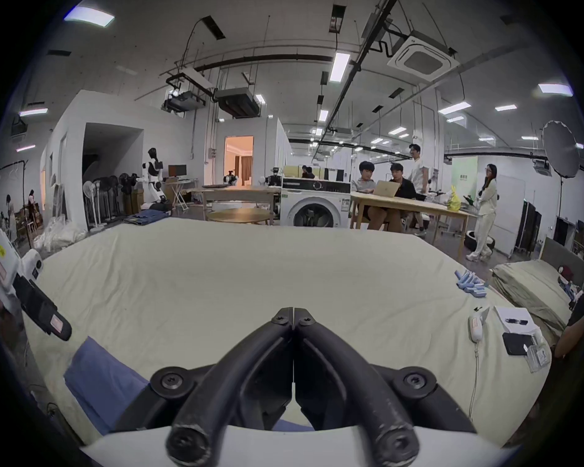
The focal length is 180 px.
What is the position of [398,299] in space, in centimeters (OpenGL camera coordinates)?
(27.8, -17.3, -38.7)

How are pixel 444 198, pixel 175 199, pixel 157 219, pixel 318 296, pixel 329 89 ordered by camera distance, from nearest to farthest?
pixel 318 296 < pixel 157 219 < pixel 444 198 < pixel 175 199 < pixel 329 89

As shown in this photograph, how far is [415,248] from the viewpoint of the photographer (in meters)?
0.752

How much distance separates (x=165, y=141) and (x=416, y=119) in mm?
8701

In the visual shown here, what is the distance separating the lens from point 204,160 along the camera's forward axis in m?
5.241

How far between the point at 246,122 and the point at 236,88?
161.5cm

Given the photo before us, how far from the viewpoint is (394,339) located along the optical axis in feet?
0.868

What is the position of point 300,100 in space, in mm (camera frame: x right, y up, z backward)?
(400, 6624, -7133)

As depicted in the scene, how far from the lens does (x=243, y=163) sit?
6348mm

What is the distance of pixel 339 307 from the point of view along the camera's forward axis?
0.369 meters

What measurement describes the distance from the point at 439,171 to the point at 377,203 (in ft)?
19.302

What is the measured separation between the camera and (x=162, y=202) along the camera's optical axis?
3.060 m

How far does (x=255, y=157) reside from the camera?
5.876m

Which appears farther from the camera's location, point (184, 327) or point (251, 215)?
point (251, 215)

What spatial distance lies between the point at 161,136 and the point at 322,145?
674.8 centimetres

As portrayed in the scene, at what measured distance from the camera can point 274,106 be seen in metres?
7.333

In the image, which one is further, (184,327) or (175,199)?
(175,199)

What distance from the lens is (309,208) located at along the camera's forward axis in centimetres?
148.1

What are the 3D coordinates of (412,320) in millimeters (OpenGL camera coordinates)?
(273, -198, -308)

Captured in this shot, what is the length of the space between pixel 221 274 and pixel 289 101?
9.530m

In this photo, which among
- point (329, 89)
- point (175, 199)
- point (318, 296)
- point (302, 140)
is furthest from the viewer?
point (302, 140)

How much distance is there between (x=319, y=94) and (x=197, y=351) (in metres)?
9.407

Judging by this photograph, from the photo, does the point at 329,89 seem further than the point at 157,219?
Yes
